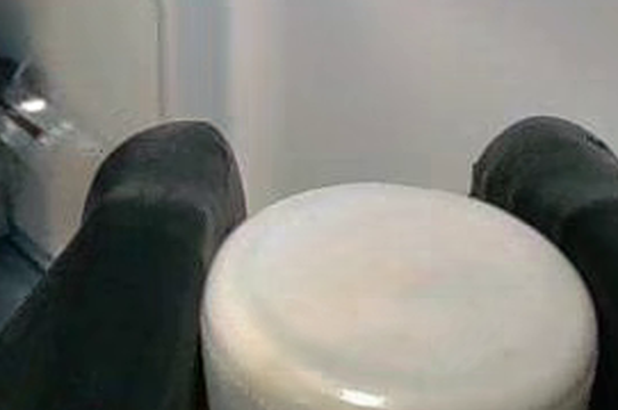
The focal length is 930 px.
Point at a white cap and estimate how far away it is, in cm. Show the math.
Pixel: (400, 338)
Endpoints: (210, 402), (587, 402)
Span in pixels = 587 - 210 = 377 px
True span ≈ 2.5 cm
Depth = focal length · true span / span in pixels = 930 · 2.5 / 377 = 6.2 cm
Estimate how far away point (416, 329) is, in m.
0.063
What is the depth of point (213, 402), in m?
0.064
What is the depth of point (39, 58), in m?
0.479
